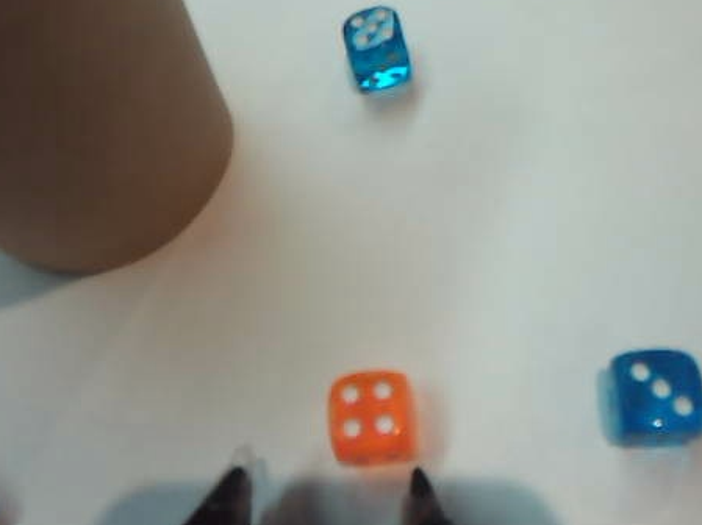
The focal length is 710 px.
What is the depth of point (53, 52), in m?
0.090
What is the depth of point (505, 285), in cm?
12.1
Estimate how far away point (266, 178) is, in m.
0.139
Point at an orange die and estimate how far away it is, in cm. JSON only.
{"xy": [374, 419], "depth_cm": 10.2}
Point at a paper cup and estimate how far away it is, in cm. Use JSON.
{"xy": [30, 55], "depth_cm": 8.8}
